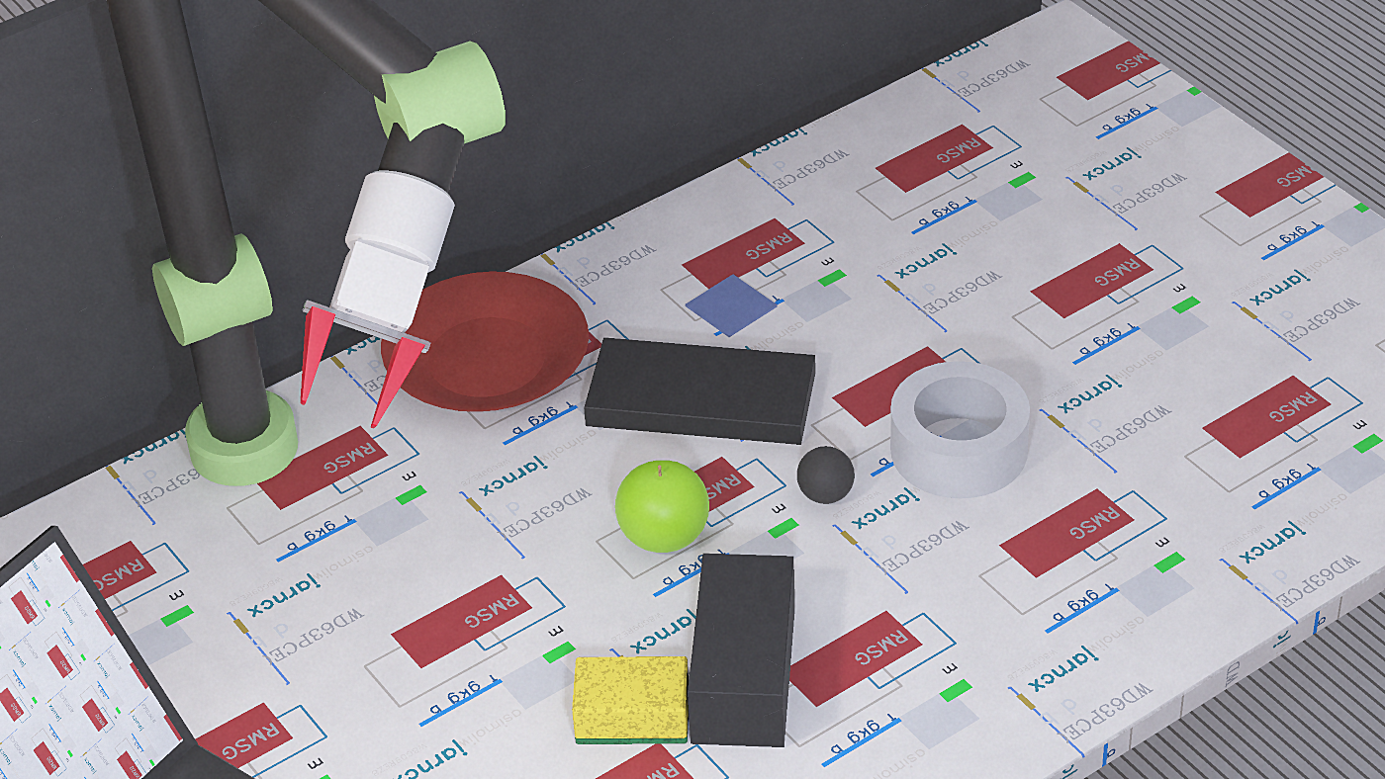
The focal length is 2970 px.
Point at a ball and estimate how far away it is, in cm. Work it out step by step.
Position in the image: (825, 475)
Edges: (805, 454), (845, 494)
Span in pixels = sqrt((845 - 805)^2 + (494 - 454)^2) = 57 px
True span: about 4.6 cm
Distance = focal length * true span / span in pixels = 2970 * 4.6 / 57 = 239.7 cm
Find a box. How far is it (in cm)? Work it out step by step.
Position in the image: (742, 650)
Edges: (734, 745), (748, 555)
Span in pixels = sqrt((748 - 734)^2 + (745 - 555)^2) = 191 px
True span: about 15.4 cm
Distance = focal length * true span / span in pixels = 2970 * 15.4 / 191 = 239.5 cm
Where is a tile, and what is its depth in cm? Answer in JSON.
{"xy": [731, 305], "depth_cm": 261.7}
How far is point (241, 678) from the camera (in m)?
2.325
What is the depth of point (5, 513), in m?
2.535
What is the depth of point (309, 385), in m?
2.101
